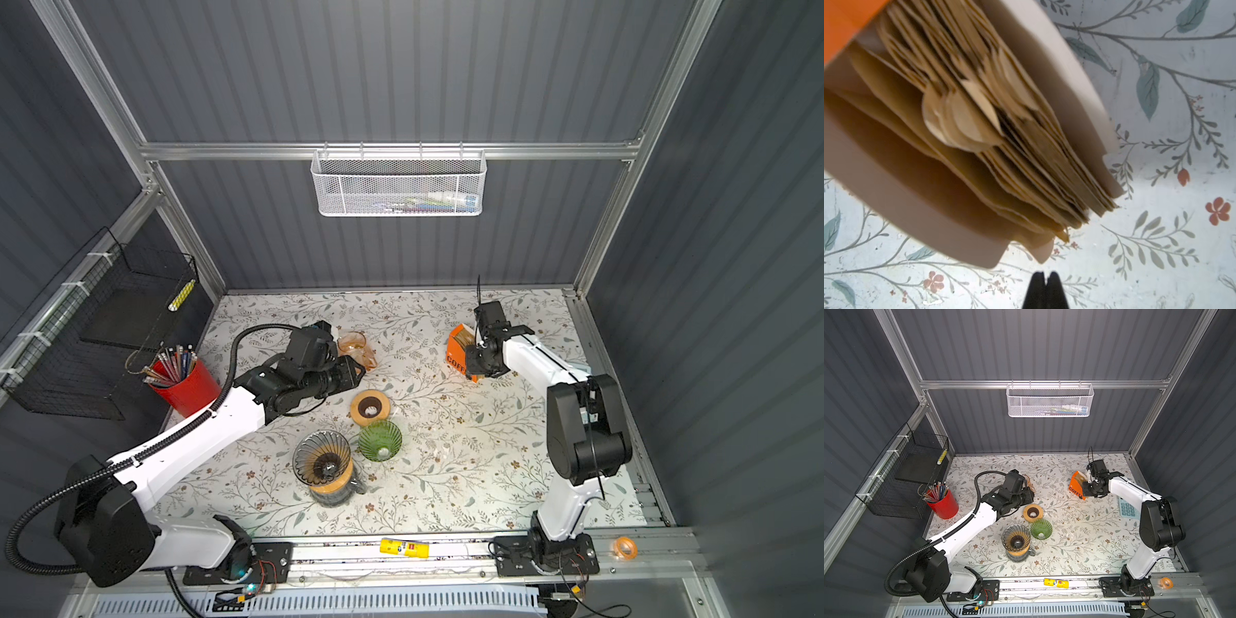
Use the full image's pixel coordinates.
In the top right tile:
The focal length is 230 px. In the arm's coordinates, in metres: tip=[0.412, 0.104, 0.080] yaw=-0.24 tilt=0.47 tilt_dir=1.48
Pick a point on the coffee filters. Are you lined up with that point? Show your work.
Coffee filters: pixel (979, 115)
Spot straight below the gripper: (1052, 229)
Gap right in the picture ≈ -0.015 m
Gap up in the picture ≈ 0.060 m
Picture right, in the arm's axes = (cos(yaw), sin(yaw)) = (cos(-0.24), sin(-0.24)) = (0.971, -0.238)
Picture up, in the arm's axes = (-sin(yaw), cos(yaw)) = (0.238, 0.971)
Move = gap right × picture right + gap up × picture up = -0.015 × (0.971, -0.238) + 0.060 × (0.238, 0.971) = (0.000, 0.062) m
Target = tip + move = (0.412, 0.104) + (0.000, 0.062) = (0.412, 0.166) m
Length of the move = √(0.000² + 0.062²) = 0.062 m
Lined up (within 0.02 m)? 0.062 ≥ 0.02, so no
